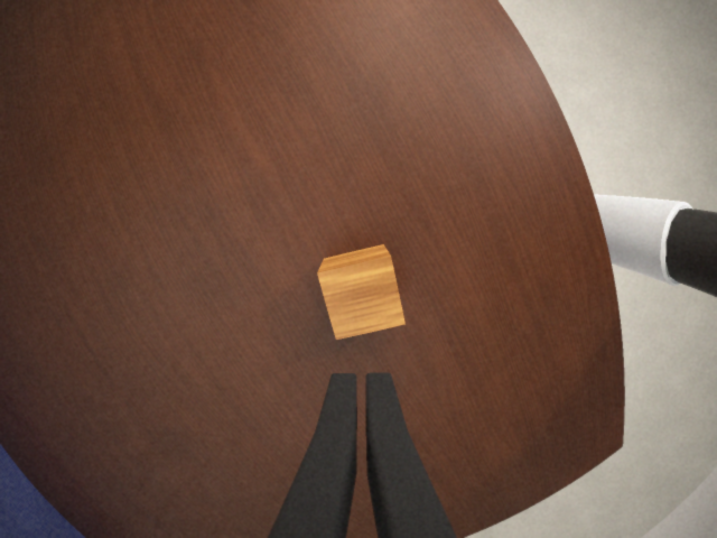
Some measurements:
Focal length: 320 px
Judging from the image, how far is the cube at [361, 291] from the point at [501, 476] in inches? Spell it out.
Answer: Twelve inches.
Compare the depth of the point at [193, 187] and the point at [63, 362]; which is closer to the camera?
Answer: The point at [193, 187].
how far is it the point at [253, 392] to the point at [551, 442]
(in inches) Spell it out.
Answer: Thirteen inches.
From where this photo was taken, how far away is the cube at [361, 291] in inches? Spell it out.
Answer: Seven inches.
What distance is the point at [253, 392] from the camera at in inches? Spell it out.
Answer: Ten inches.
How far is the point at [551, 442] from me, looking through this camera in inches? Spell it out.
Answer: Eleven inches.
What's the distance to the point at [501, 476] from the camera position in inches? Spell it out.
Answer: Eleven inches.
